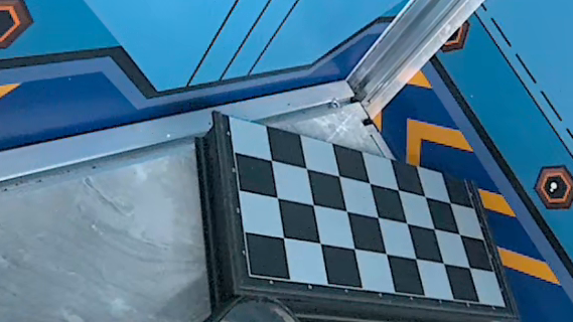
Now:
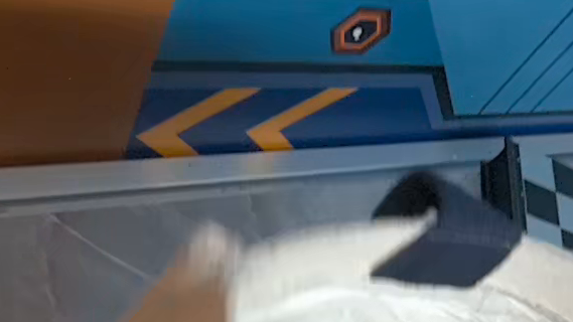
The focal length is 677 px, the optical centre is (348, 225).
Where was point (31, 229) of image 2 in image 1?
out of view
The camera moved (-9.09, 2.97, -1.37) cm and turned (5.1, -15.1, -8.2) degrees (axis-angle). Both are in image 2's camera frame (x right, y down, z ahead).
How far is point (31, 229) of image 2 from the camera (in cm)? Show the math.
Same point in image 1: out of view, so can't triangulate
Estimated depth ≈ 40.9 cm
